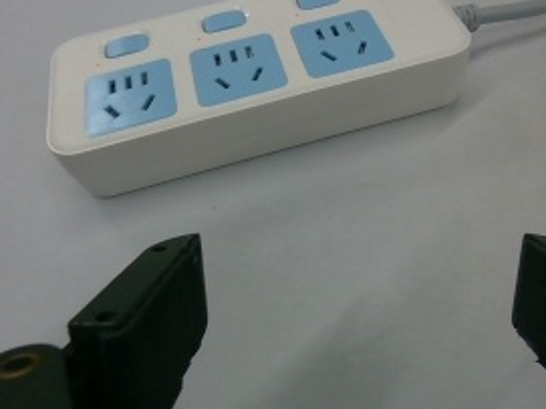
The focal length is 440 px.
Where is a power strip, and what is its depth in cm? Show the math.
Position in the image: (252, 83)
Endpoints: (49, 129), (457, 18)
Span in pixels = √((457 - 49)² + (129 - 18)²) = 423 px
Physical span ≈ 16.7 cm
Distance from the camera = focal length × physical span / span in pixels = 440 × 16.7 / 423 = 17.4 cm
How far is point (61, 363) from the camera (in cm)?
6.2
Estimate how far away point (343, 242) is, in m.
0.16
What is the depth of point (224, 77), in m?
0.17
